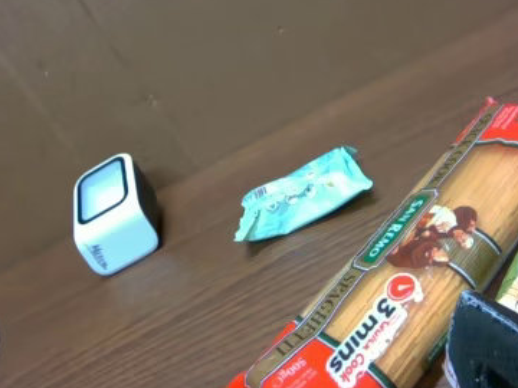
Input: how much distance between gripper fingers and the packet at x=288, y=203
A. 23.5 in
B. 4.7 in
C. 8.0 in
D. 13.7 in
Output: D. 13.7 in
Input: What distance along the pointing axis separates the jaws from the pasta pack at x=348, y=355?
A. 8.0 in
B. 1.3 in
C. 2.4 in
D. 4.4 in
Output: D. 4.4 in
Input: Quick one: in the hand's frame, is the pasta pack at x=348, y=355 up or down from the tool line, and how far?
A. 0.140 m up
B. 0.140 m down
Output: B. 0.140 m down
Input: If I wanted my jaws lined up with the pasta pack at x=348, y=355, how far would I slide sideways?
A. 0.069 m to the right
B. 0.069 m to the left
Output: A. 0.069 m to the right
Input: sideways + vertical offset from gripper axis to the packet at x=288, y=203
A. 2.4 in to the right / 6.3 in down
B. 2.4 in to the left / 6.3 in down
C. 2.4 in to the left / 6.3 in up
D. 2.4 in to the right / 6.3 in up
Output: A. 2.4 in to the right / 6.3 in down
